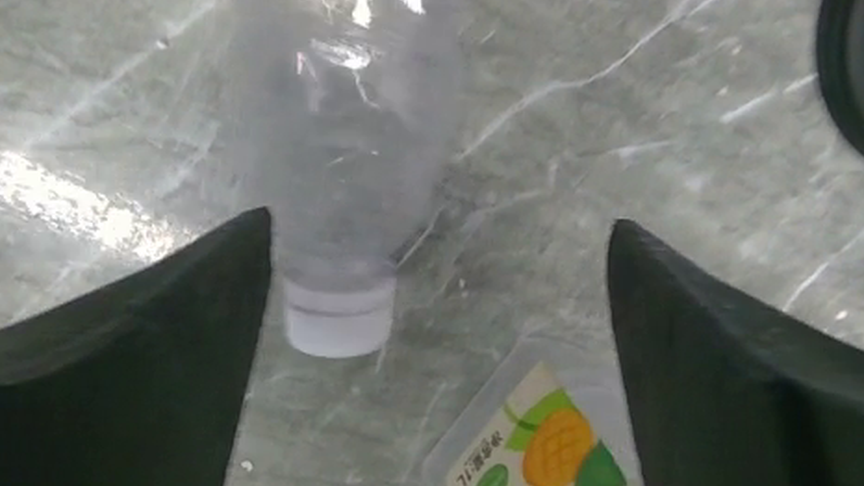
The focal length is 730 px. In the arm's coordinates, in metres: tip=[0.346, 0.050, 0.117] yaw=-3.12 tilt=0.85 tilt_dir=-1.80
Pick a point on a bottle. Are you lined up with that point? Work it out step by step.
Bottle: at (342, 95)
Spot straight below the gripper: (374, 177)
Offset right in the image ≈ -0.010 m
Offset up in the image ≈ 0.027 m
Image right, in the arm's axes = (cos(yaw), sin(yaw)) = (cos(-3.12), sin(-3.12)) = (-1.000, -0.022)
Image up, in the arm's axes = (-sin(yaw), cos(yaw)) = (0.022, -1.000)
Move = offset right × image right + offset up × image up = -0.010 × (-1.000, -0.022) + 0.027 × (0.022, -1.000) = (0.011, -0.027) m
New position = tip + move = (0.346, 0.050) + (0.011, -0.027) = (0.357, 0.023) m
Length of the move = √(0.011² + (-0.027)²) = 0.029 m
Lined up (within 0.02 m)? 0.029 ≥ 0.02, so no
